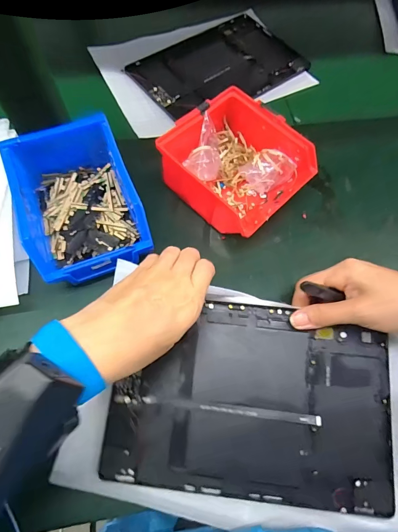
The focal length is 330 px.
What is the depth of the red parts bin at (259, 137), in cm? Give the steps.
Opposite edges: (187, 205), (281, 115)
True span ≈ 14.3 cm
Span in the image = √((281 - 187)² + (205 - 115)²) = 130 px
Distance = focal length × true span / span in the image = 330 × 14.3 / 130 = 36.3 cm
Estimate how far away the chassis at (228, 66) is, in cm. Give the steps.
Opposite edges: (125, 72), (309, 64)
True span ≈ 27.4 cm
Span in the image = √((309 - 125)² + (72 - 64)²) = 184 px
Distance = focal length × true span / span in the image = 330 × 27.4 / 184 = 49.1 cm
